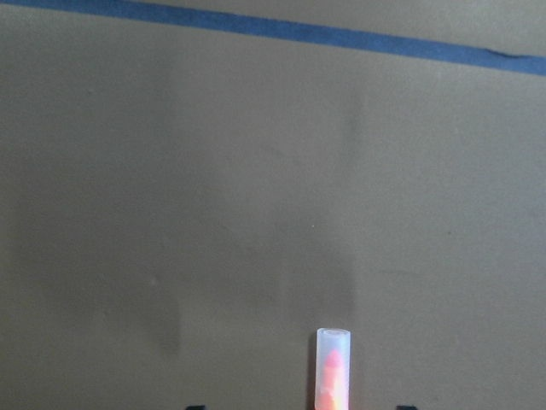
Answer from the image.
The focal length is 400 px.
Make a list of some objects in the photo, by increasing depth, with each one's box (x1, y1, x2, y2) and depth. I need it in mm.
1. translucent pink marker: [315, 328, 351, 410]; 185 mm
2. blue tape strip: [0, 0, 546, 76]; 204 mm

